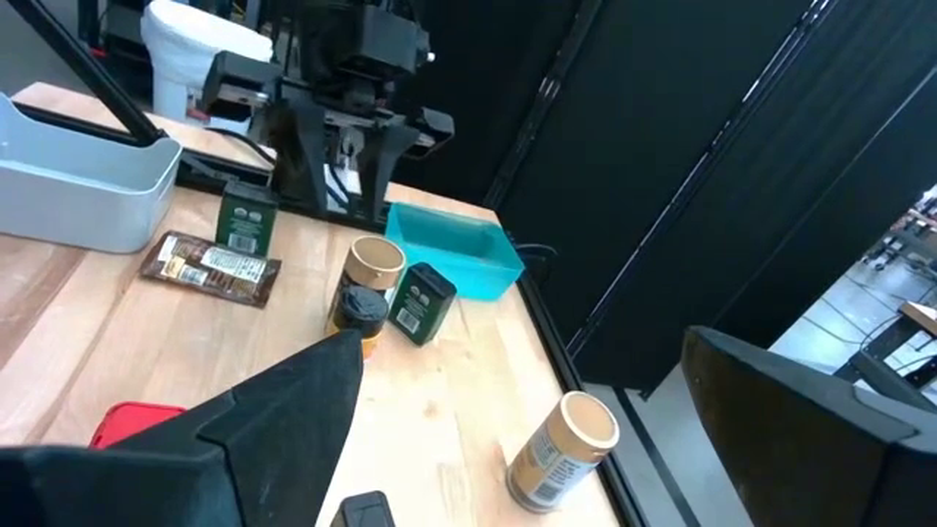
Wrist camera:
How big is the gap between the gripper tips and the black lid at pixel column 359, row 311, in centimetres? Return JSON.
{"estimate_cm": 30.9}
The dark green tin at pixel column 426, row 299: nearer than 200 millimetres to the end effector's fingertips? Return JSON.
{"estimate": false}
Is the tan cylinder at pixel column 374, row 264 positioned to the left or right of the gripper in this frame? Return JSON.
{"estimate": "left"}
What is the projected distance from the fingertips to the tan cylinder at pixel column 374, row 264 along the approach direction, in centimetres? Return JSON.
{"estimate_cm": 35.9}
